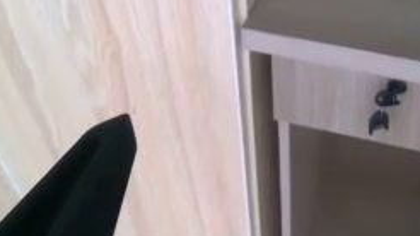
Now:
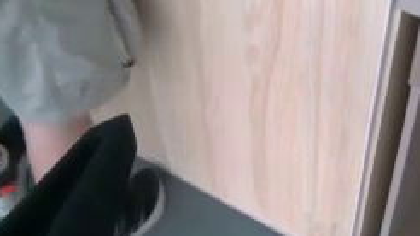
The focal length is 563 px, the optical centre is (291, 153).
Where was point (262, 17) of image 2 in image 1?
[101, 76]
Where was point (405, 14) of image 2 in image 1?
[253, 53]
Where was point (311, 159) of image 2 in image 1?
[193, 209]
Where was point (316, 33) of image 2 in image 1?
[164, 84]
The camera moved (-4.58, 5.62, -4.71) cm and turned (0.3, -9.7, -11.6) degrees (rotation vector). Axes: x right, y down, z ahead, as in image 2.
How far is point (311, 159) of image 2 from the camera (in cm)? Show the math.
Match in image 1: (193, 209)
Lens distortion: small
With the camera's turn undone = (193, 209) rotated by (-0.3, 9.7, 11.6) degrees = (279, 200)
Disparity in y = 200 - 159 = 41 px
Pixels from centre = 200 - 153 = 47 px
Depth = (focal length × move down - pixels from centre × move ahead) / disparity = (563 × 5.62 - 47 × (-4.71)) / 41 = (3164.06 - (-221.37)) / 41 = 3385.43 / 41 = 82.6 cm
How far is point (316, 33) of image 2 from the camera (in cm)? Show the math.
Match in image 1: (164, 84)
Lens distortion: small
With the camera's turn undone = (164, 84) rotated by (-0.3, 9.7, 11.6) degrees = (276, 74)
Disparity in y = 74 - 33 = 41 px
Pixels from centre = 74 - 153 = -79 px
Depth = (focal length × move down - pixels from centre × move ahead) / disparity = (563 × 5.62 - (-79) × (-4.71)) / 41 = (3164.06 - 372.09) / 41 = 2791.97 / 41 = 68.1 cm
